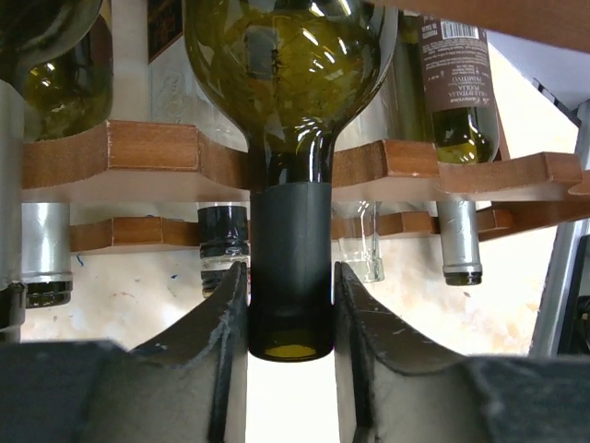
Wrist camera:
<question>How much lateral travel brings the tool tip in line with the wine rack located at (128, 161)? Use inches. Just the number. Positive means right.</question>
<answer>-1.9</answer>
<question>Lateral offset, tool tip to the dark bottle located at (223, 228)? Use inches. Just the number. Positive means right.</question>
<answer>-1.6</answer>
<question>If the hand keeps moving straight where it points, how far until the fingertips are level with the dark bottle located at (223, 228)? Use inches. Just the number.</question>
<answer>2.4</answer>
